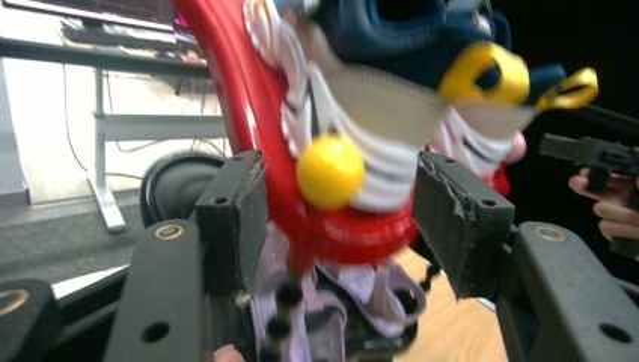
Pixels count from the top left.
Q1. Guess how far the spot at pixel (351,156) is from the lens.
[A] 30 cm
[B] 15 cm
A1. B

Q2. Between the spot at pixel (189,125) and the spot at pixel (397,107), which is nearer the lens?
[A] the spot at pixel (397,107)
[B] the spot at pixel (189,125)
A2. A

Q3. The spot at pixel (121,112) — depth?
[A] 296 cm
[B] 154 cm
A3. B

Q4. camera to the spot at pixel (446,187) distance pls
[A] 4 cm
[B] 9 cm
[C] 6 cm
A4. B

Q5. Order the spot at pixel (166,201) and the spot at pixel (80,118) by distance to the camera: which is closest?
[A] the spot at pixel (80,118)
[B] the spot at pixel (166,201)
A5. B

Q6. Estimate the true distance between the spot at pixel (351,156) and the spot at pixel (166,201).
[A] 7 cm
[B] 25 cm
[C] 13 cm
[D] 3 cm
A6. B

